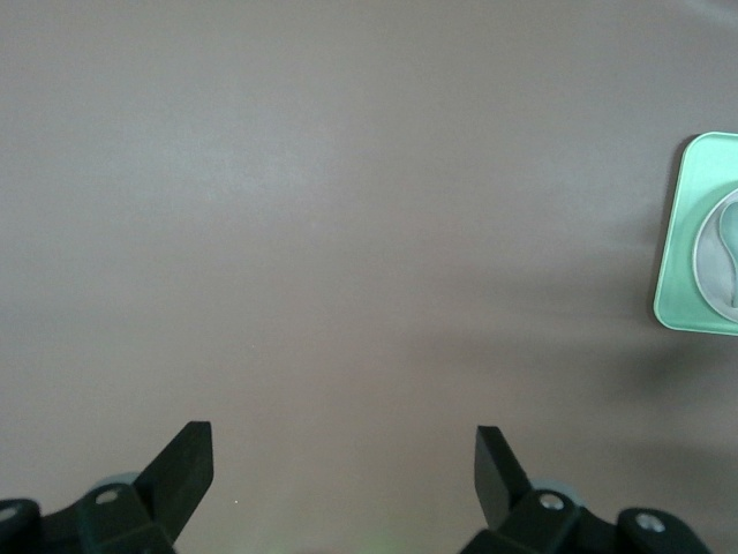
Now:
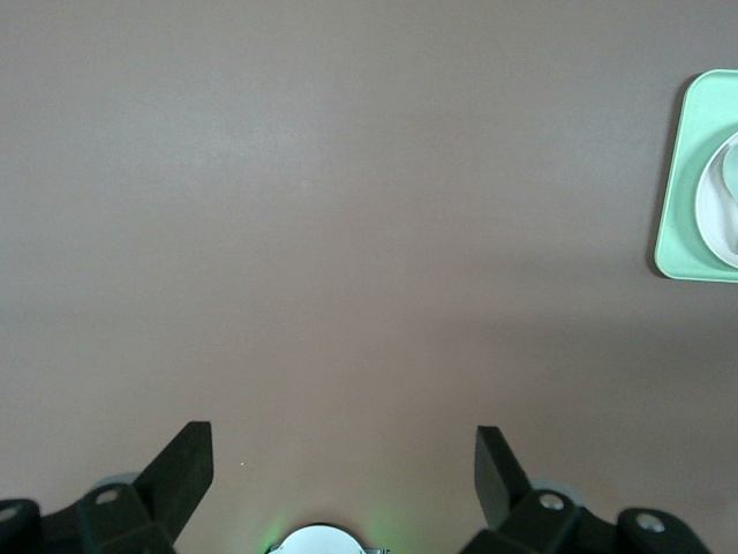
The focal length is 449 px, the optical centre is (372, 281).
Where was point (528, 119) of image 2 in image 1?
[534, 170]
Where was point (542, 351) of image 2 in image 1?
[542, 396]
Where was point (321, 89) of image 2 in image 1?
[334, 133]
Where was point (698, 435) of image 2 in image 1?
[695, 486]
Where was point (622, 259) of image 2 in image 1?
[622, 308]
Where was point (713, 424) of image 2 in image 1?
[710, 475]
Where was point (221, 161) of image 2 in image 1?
[233, 198]
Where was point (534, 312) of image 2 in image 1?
[535, 357]
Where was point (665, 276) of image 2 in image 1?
[664, 326]
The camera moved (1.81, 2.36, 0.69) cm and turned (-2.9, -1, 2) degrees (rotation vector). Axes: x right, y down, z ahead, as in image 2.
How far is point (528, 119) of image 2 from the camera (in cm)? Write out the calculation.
Match in image 1: (534, 170)
Lens distortion: small
Corrected for the turn = (534, 170) rotated by (2.9, 1, -2) degrees = (541, 139)
Disparity in y = 139 - 119 = 20 px
Pixels from centre = 139 - 281 = -142 px
Depth = (focal length * move down - pixels from centre * move ahead) / disparity = (449 * 2.36 - (-142) * 0.69) / 20 = (1059.64 - (-97.98)) / 20 = 1157.62 / 20 = 57.9 cm
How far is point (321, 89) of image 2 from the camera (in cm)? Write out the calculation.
Match in image 1: (334, 133)
Lens distortion: small
Corrected for the turn = (334, 133) rotated by (2.9, 1, -2) degrees = (336, 109)
Disparity in y = 109 - 89 = 20 px
Pixels from centre = 109 - 281 = -172 px
Depth = (focal length * move down - pixels from centre * move ahead) / disparity = (449 * 2.36 - (-172) * 0.69) / 20 = (1059.64 - (-118.68)) / 20 = 1178.32 / 20 = 58.9 cm
